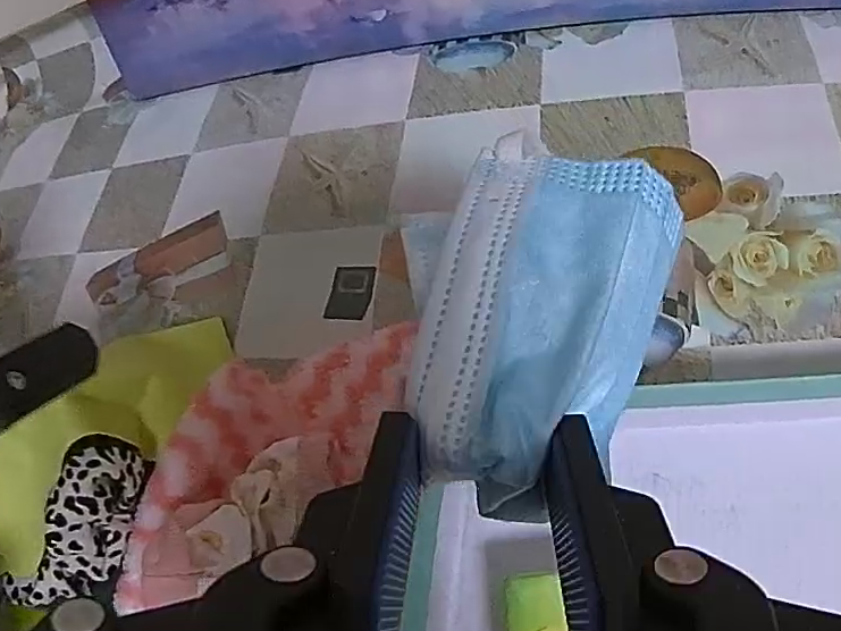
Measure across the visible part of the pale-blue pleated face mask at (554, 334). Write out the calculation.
Actual size ≈ 4.0 cm
Edges: (429, 295), (640, 361)
Size in the image = √((640 - 429)² + (361 - 295)²) = 221 px
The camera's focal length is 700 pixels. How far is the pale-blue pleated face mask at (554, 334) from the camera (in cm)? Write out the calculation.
Depth = focal length · actual size / size in the image = 700 · 4.0 / 221 = 12.7 cm
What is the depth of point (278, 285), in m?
0.306
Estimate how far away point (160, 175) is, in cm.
37.1
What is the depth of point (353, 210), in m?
0.317
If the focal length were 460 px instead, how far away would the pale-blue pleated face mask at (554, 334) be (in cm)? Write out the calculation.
Depth = focal length · actual size / size in the image = 460 · 4.0 / 221 = 8.3 cm
